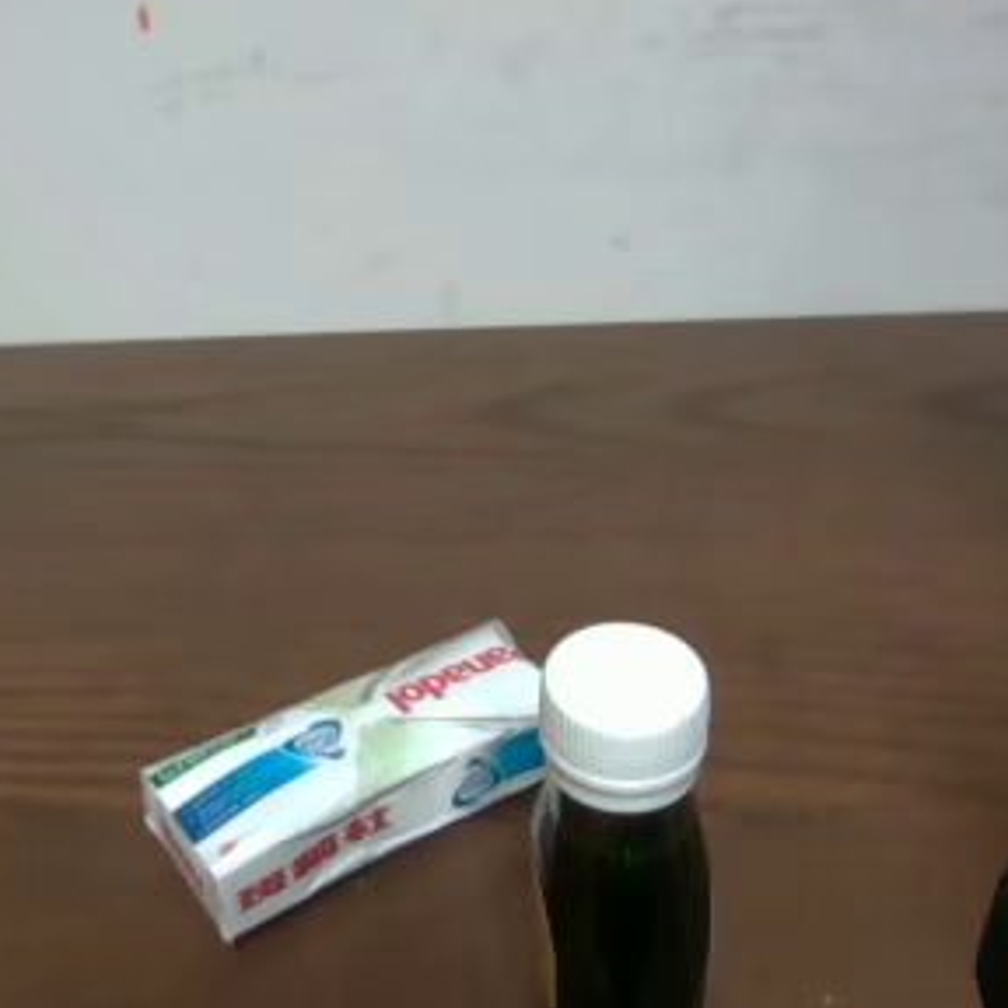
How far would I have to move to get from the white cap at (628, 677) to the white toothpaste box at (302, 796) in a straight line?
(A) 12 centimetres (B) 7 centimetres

A

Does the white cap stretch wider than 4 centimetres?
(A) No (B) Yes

A

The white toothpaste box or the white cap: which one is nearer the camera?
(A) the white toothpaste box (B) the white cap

B

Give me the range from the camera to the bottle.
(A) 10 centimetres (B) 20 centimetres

B

